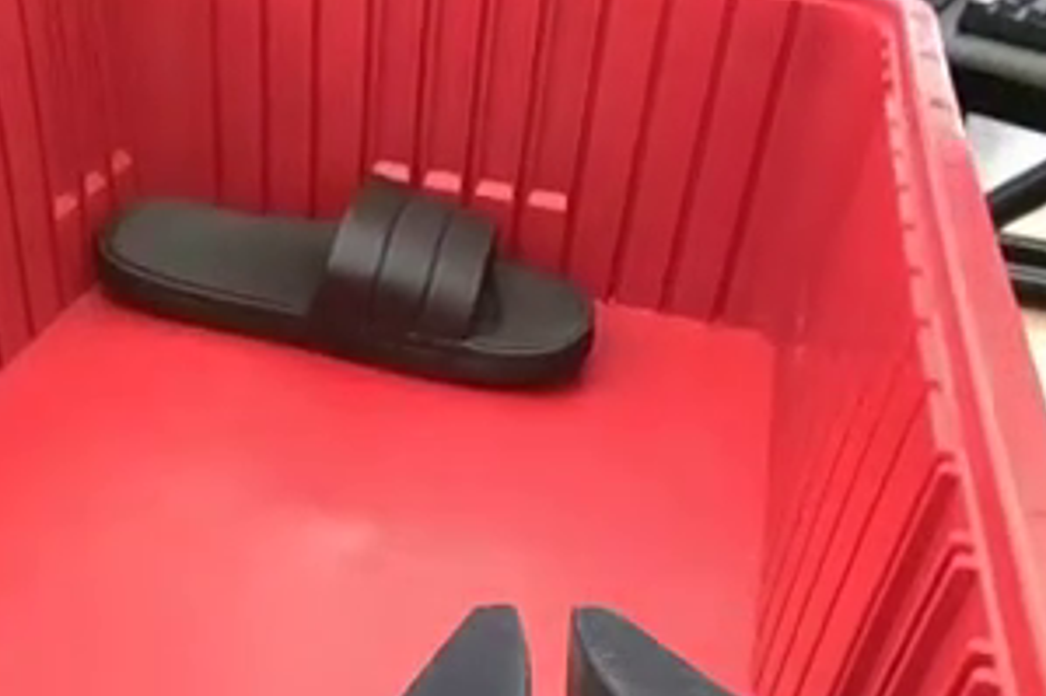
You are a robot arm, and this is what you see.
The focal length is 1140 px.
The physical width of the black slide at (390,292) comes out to 101 mm.
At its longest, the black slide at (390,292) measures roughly 274 mm.
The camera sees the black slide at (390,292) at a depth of 594 mm.
